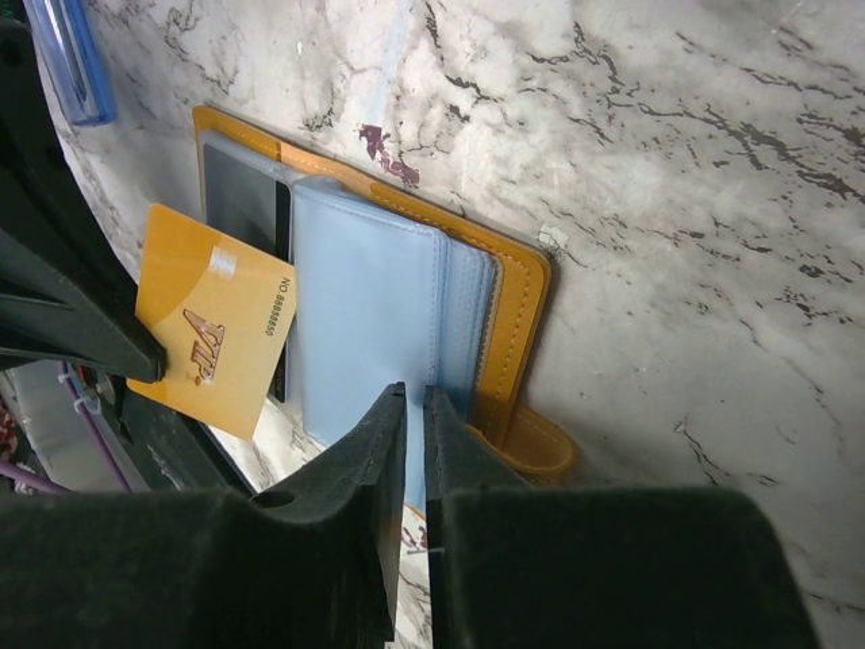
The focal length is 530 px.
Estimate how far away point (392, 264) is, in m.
0.143
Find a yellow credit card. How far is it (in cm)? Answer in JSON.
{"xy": [218, 300], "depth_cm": 18.0}
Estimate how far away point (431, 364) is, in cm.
14.6
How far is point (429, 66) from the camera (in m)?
0.128
